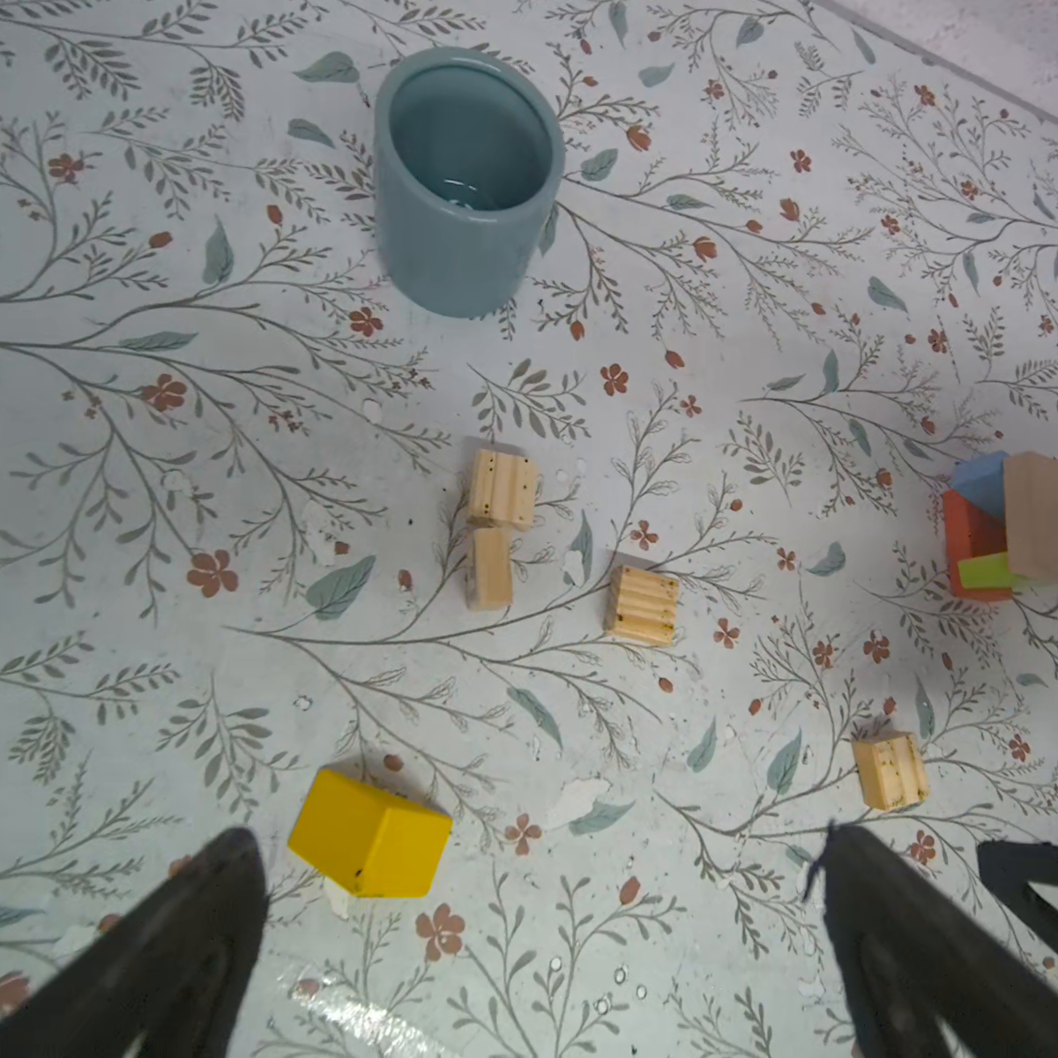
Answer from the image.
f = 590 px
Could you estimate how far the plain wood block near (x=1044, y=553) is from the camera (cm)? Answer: around 29.4 cm
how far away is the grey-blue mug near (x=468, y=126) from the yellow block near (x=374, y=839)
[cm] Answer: around 28.0 cm
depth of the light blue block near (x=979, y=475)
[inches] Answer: around 13.0 in
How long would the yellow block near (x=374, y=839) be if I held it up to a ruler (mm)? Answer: around 56 mm
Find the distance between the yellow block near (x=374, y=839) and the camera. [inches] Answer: around 8.4 in
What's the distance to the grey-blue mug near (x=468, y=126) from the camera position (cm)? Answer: around 26.8 cm
